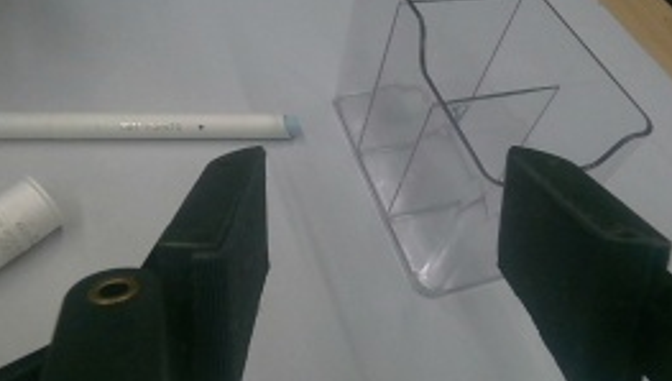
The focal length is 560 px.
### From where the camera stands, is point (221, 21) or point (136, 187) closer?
point (136, 187)

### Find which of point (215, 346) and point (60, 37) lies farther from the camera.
point (60, 37)

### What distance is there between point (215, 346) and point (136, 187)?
~202 mm

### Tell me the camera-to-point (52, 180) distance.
~250 mm

